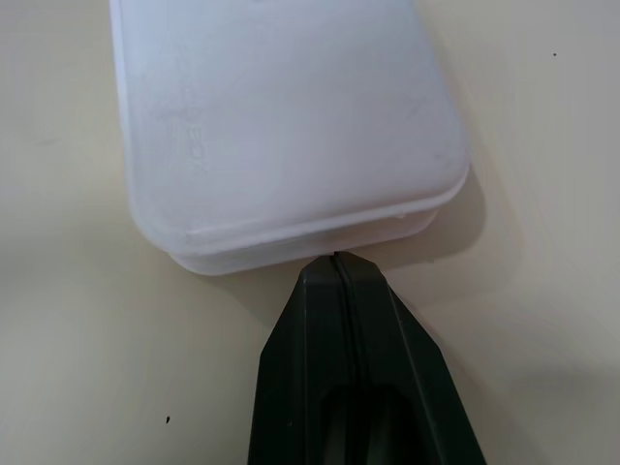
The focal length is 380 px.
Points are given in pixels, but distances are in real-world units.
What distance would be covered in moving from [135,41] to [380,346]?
0.093m

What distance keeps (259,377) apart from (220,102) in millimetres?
60

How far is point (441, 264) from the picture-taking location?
0.104 meters

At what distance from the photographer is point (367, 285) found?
0.228ft

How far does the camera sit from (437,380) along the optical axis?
0.058 m

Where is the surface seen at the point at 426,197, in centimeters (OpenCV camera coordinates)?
(2.6, -0.7, 8.2)

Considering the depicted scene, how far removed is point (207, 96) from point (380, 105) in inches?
1.54

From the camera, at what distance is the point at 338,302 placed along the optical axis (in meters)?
0.067

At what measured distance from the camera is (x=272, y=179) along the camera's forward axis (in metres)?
0.079

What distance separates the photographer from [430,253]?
105 millimetres

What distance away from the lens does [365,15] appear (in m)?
0.095

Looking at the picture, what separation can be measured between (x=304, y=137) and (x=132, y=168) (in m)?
0.038

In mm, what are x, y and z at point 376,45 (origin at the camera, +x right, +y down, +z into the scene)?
(17, -45, 92)

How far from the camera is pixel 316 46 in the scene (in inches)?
3.60

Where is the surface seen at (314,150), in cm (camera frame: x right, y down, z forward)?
(0.2, -1.7, 8.1)

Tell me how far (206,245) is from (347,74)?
0.051 meters

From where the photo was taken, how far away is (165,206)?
0.257ft
